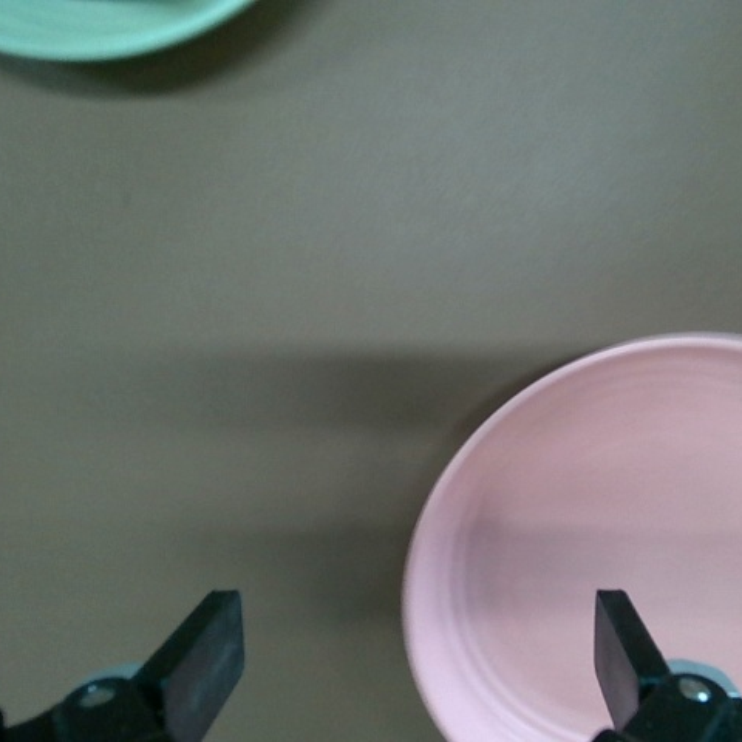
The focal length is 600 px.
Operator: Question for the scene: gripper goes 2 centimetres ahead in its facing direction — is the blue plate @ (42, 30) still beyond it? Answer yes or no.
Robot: Yes
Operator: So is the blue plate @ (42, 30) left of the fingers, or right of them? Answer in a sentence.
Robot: The side of the gripper that the blue plate @ (42, 30) is on is the left.
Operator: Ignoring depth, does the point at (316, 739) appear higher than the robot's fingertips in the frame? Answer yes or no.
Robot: No.
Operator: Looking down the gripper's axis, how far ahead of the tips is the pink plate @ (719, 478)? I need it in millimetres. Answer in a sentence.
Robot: Counting only the direction the gripper points, the pink plate @ (719, 478) is ahead of the jaw tips by 64 millimetres.
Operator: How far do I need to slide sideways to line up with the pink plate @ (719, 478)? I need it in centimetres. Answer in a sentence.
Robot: The side offset from the fingertips to the pink plate @ (719, 478) works out to 10.9 centimetres right.
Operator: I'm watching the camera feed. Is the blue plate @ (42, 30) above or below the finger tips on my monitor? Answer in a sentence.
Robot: The blue plate @ (42, 30) appears above the finger tips in the camera image.
